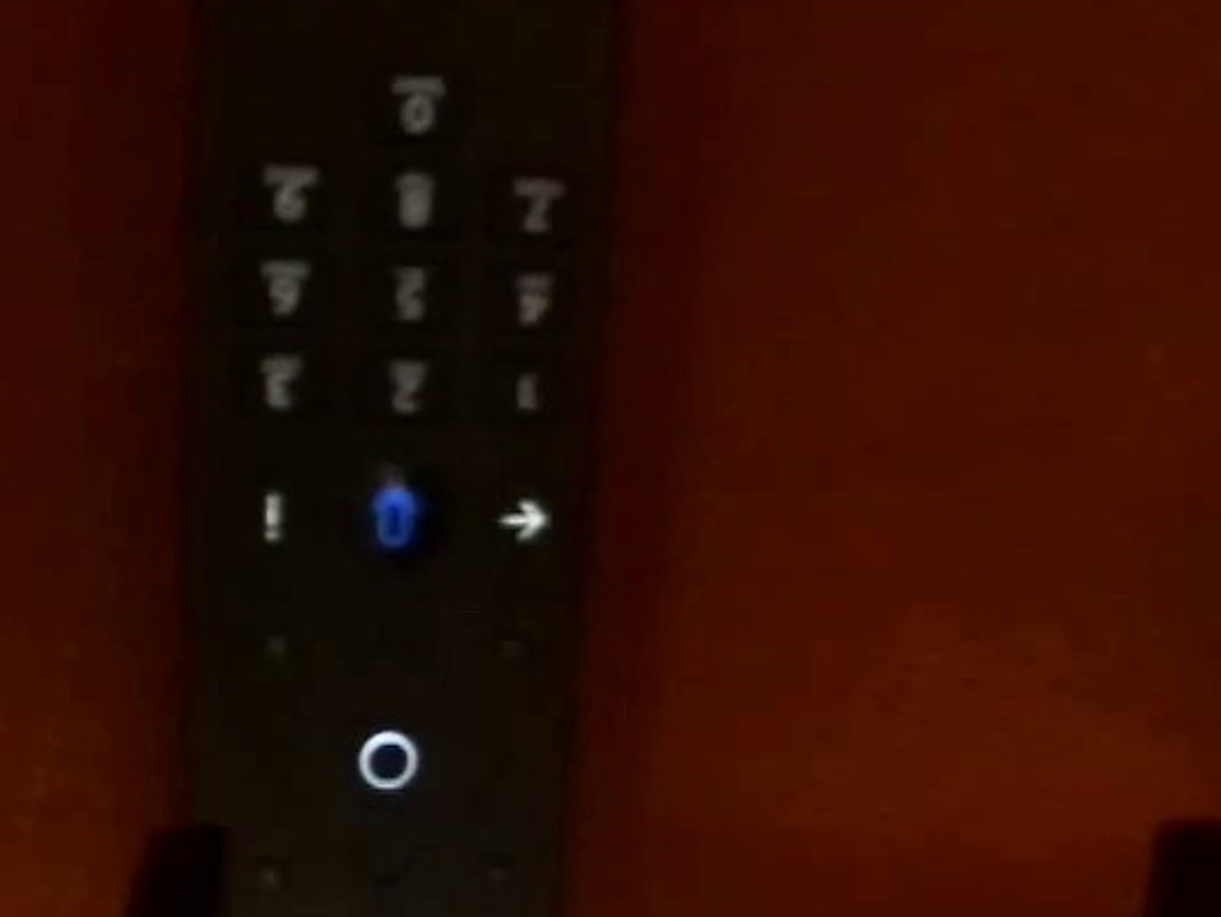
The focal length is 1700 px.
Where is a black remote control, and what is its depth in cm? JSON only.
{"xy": [402, 52], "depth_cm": 18.2}
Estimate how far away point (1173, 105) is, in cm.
21.3
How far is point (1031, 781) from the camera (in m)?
0.23
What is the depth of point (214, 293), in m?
0.18
